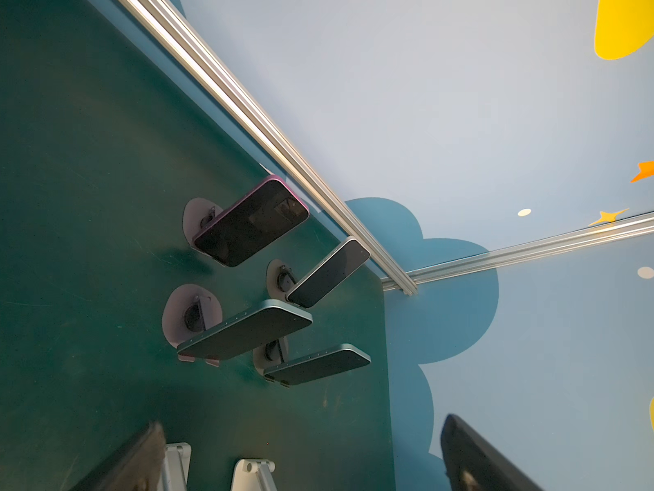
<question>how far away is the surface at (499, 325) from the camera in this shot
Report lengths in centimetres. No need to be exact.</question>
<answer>Around 75 centimetres.</answer>
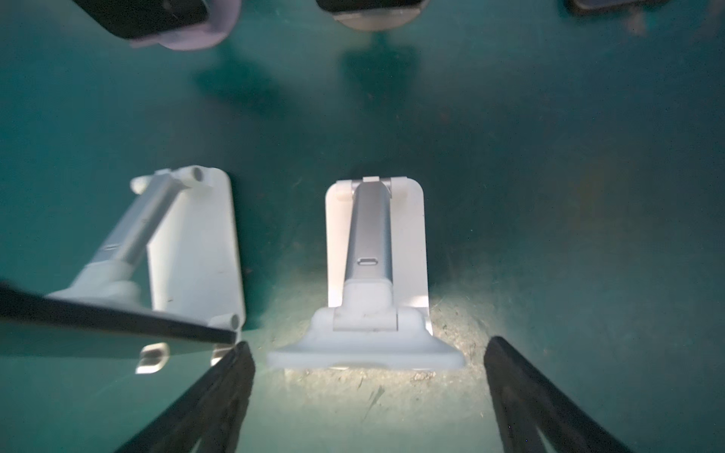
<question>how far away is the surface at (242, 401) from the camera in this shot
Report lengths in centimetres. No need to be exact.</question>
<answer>Around 9 centimetres.</answer>
